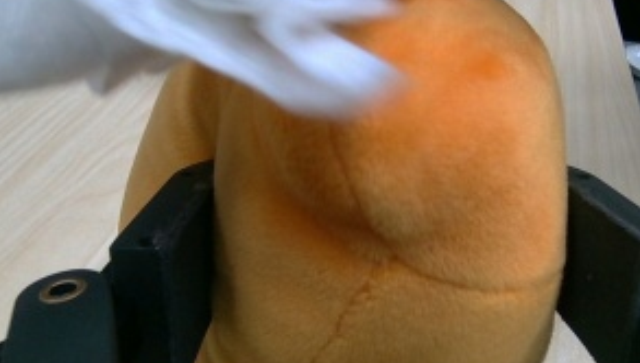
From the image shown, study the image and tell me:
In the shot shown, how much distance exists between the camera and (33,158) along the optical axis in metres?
0.224

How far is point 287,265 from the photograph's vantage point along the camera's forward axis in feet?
0.223

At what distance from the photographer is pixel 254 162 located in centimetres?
7.0

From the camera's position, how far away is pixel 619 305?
6.6 cm

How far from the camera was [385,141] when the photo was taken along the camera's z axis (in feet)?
0.197

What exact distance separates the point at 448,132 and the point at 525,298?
0.026m

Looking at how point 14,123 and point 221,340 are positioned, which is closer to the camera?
point 221,340

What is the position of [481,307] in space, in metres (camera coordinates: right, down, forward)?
(0.022, 0.017, 0.064)

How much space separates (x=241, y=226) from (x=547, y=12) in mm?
343

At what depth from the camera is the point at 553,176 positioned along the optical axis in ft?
0.222

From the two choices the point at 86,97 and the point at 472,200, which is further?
the point at 86,97

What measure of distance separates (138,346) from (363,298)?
0.103 feet

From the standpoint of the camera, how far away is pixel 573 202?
0.077m

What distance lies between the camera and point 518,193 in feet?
0.207

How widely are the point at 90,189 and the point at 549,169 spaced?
0.650 feet

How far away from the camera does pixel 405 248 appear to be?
0.063 metres

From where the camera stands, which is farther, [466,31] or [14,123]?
[14,123]

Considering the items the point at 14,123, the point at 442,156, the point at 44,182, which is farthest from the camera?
the point at 14,123

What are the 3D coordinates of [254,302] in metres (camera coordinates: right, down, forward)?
(-0.010, 0.018, 0.072)

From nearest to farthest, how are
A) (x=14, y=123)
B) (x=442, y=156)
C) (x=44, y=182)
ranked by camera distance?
(x=442, y=156)
(x=44, y=182)
(x=14, y=123)

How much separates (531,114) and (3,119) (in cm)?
25.9

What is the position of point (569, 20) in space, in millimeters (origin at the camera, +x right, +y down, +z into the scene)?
(179, -115, 328)

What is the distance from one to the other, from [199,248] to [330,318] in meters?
0.023
